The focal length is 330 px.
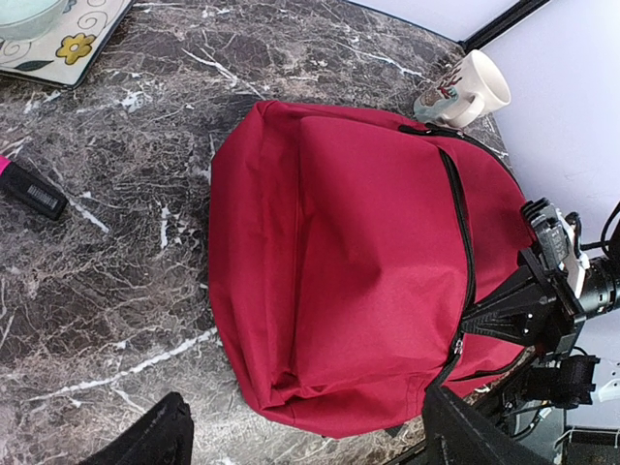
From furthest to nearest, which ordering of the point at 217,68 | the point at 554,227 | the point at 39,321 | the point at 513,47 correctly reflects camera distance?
1. the point at 513,47
2. the point at 217,68
3. the point at 39,321
4. the point at 554,227

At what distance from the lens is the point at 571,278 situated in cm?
21.6

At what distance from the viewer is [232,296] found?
24.1 cm

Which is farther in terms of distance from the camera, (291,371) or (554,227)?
(291,371)

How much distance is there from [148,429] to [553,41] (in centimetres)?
89.3

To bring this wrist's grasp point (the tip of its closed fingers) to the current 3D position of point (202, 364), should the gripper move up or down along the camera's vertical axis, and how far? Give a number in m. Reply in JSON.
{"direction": "down", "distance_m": 0.065}

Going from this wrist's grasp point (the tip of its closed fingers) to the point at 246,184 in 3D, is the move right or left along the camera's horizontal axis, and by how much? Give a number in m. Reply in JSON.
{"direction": "left", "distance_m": 0.047}

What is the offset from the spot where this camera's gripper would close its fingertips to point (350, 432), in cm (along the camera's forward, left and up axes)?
(19.3, -4.5, -14.2)

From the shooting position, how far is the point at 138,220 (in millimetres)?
280

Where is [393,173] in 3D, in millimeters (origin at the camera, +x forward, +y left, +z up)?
(271, -78, 51)

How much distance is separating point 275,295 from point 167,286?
10.1cm

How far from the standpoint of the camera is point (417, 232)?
258 mm

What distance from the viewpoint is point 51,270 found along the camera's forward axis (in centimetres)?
23.4

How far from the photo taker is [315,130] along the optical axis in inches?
10.38

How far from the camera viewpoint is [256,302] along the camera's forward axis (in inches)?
9.78

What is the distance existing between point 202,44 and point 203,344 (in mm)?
342

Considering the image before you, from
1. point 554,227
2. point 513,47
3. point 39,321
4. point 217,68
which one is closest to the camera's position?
point 554,227

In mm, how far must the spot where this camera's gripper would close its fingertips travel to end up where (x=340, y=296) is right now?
159

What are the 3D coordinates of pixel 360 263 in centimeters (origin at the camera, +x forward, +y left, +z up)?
(24.4, -4.4, -2.2)

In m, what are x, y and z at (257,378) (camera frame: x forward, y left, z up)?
(0.235, 0.034, -0.110)

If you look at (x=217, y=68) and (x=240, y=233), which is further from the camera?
(x=217, y=68)

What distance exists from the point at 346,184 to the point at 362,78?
28.6 centimetres

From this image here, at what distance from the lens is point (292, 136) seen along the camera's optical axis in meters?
0.289

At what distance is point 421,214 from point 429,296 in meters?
0.069

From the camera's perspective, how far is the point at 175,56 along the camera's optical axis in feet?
1.087

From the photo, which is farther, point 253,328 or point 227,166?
point 227,166

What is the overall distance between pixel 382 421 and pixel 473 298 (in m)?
0.161
